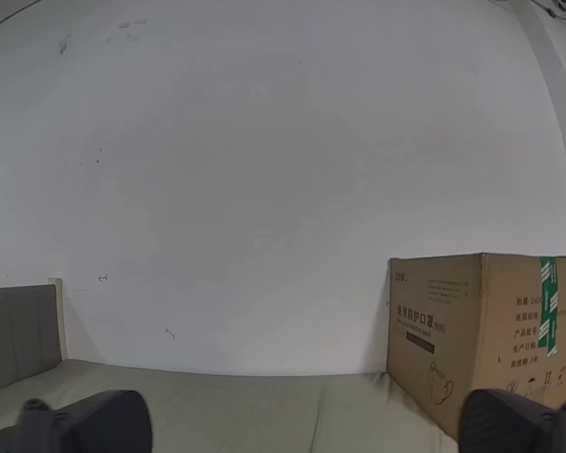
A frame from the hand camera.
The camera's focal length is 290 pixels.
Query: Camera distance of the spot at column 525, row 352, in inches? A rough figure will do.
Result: around 20 in
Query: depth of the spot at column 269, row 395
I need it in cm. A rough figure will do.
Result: around 86 cm
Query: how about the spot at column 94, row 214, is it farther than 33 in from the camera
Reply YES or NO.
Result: YES
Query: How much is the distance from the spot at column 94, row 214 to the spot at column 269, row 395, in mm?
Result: around 1088 mm
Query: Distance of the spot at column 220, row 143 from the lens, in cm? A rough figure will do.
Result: around 121 cm
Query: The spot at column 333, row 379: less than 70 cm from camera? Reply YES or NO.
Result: NO
